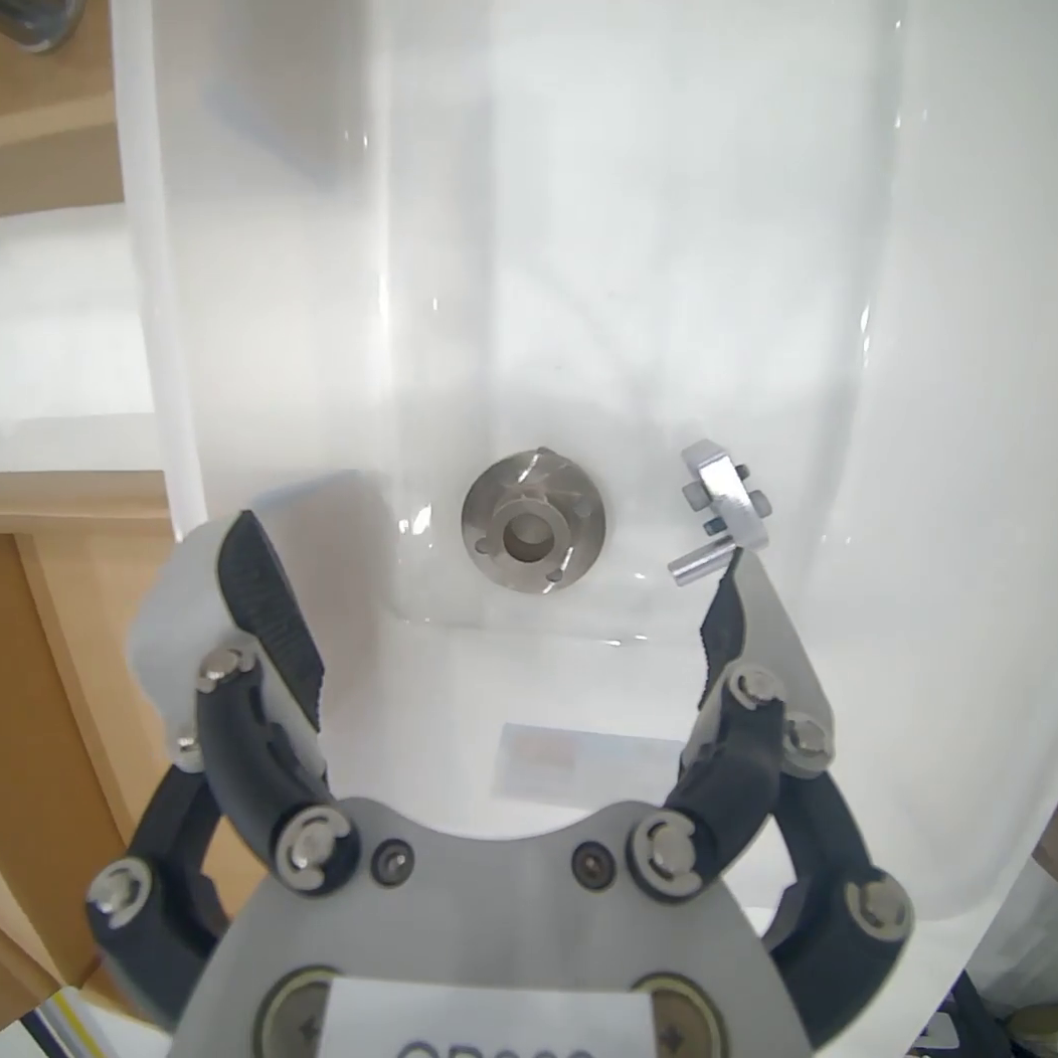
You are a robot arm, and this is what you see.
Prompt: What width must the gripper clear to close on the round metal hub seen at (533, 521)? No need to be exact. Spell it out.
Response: Five centimetres

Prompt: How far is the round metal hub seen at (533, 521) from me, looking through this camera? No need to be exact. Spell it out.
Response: Eighteen centimetres

